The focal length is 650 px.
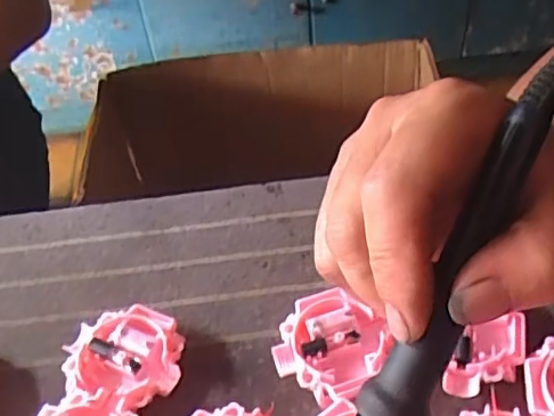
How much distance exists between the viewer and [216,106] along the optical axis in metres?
0.824

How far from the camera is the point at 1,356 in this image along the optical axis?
32.4cm

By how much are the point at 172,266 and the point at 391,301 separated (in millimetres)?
189

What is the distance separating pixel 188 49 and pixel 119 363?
1.146 meters

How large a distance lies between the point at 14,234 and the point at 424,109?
27.2 cm

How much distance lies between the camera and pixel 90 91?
4.563ft

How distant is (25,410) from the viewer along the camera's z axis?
0.301m

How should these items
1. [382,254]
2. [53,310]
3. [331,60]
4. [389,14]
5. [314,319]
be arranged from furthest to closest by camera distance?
[389,14] > [331,60] > [53,310] > [314,319] > [382,254]

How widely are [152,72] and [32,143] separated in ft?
0.742

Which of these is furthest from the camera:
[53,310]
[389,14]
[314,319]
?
[389,14]

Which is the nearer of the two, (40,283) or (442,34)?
(40,283)

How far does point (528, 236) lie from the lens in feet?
0.589

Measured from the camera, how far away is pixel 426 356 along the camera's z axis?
0.190 meters

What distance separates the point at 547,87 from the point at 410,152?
4.6 centimetres

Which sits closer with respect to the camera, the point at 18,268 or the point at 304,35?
the point at 18,268

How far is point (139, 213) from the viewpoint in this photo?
379 mm

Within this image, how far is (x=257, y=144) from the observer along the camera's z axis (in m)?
0.864

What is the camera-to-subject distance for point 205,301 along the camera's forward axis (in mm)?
333

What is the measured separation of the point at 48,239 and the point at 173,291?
0.088 metres

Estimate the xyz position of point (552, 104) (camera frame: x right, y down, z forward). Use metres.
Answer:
(0.081, -0.031, 0.187)

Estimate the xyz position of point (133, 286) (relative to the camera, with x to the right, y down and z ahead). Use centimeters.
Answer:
(-7.5, 4.1, 34.6)

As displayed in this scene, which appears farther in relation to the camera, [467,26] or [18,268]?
[467,26]

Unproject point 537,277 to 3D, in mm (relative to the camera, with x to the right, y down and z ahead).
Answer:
(72, 19, 177)
